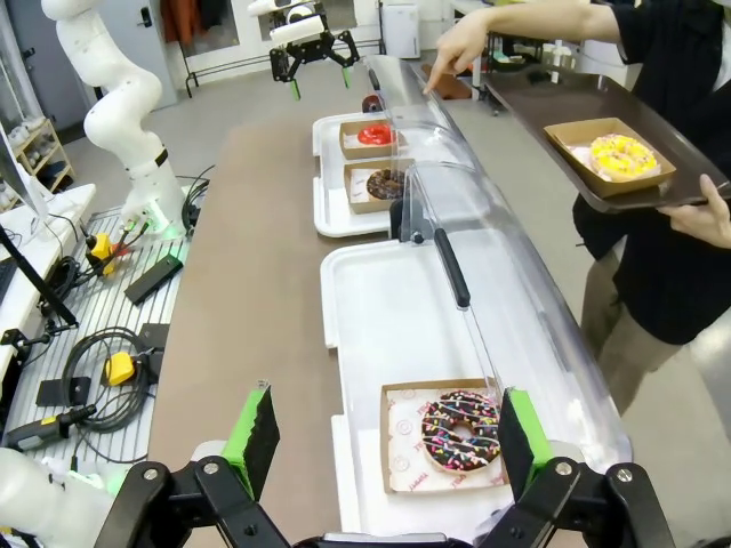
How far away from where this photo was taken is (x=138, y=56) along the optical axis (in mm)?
3025

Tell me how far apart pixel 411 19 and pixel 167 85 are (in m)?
2.382

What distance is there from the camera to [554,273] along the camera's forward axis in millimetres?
1772

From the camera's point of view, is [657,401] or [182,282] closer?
[182,282]

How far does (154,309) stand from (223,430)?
1.522ft

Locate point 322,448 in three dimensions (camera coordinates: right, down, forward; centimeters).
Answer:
(-5.2, 19.5, 46.0)

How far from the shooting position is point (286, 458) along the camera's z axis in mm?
454

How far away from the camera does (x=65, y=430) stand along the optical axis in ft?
1.956

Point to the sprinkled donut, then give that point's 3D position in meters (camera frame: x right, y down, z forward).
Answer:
[463, 432], at (0.103, 0.161, 0.418)

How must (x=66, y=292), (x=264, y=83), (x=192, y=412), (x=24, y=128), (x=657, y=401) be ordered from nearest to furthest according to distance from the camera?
1. (x=192, y=412)
2. (x=66, y=292)
3. (x=657, y=401)
4. (x=24, y=128)
5. (x=264, y=83)

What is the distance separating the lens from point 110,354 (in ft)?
2.437

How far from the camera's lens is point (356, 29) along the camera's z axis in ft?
11.806

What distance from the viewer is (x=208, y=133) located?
2943 mm

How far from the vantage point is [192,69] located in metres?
3.662

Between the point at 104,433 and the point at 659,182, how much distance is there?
0.926 meters

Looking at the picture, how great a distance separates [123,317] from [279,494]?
2.034 feet

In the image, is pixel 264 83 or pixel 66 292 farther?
pixel 264 83

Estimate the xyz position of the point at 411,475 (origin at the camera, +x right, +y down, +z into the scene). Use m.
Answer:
(0.050, 0.212, 0.421)
